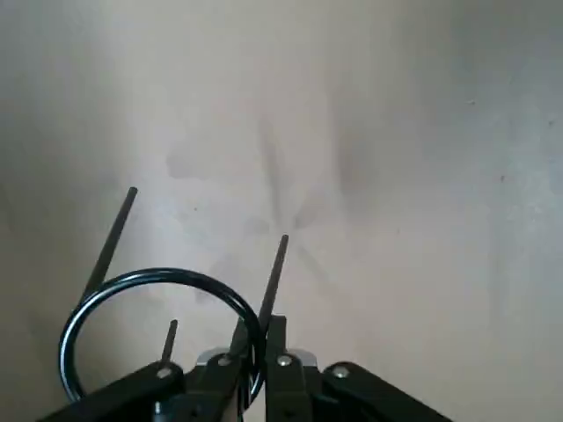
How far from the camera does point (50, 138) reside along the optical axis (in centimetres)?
26.7

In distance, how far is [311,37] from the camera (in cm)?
24.5

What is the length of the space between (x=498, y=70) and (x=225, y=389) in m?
0.276

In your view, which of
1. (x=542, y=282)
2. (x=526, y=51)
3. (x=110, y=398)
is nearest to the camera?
(x=110, y=398)

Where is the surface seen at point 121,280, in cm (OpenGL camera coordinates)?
(-5.4, -2.3, -11.3)

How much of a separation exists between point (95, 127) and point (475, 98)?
290 millimetres

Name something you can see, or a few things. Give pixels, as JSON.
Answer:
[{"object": "black wire tripod", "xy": [158, 329]}]

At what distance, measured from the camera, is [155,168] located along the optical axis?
269 mm

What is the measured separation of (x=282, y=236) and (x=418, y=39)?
0.177m

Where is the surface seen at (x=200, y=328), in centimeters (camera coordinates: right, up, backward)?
(-7.3, -10.3, -30.0)

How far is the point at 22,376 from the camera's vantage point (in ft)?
1.042

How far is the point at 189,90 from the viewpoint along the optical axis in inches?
10.06

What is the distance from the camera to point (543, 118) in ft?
0.827

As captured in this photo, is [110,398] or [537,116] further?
[537,116]

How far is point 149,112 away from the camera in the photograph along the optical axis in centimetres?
26.0

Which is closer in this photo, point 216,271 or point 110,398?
point 110,398

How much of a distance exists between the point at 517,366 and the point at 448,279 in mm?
107

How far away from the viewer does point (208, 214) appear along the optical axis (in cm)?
27.7
